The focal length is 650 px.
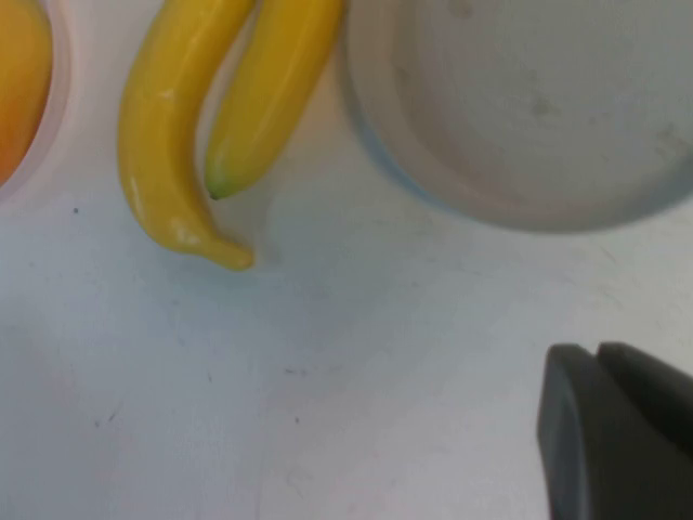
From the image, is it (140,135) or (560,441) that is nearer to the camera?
(560,441)

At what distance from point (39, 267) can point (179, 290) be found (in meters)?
0.103

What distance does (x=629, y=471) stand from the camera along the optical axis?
7.5 centimetres

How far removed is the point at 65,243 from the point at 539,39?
0.956 ft

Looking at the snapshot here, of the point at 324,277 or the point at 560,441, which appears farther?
the point at 324,277

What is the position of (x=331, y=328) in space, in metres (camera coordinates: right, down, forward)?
(-0.006, 0.028, 0.330)

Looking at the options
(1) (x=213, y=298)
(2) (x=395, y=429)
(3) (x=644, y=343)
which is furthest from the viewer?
(1) (x=213, y=298)

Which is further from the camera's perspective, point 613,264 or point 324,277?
point 324,277

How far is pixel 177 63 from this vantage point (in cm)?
32.8

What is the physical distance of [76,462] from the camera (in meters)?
0.392

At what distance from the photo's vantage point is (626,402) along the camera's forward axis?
0.305ft

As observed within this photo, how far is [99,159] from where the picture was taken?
39.9 cm

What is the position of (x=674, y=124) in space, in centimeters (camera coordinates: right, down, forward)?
(13.2, -6.0, 26.6)

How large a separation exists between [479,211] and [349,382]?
4.14 inches

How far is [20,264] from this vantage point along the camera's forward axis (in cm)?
41.8

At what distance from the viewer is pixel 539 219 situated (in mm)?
284

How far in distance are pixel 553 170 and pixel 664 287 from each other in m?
0.066

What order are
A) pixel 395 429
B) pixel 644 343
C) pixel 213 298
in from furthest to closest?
pixel 213 298 → pixel 395 429 → pixel 644 343

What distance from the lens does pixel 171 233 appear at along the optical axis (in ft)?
1.093

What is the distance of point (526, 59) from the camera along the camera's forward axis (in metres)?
0.291

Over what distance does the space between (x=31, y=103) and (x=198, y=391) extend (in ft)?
0.637

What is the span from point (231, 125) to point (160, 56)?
0.053 metres

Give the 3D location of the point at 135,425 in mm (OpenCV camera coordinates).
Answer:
(-119, 86, 376)
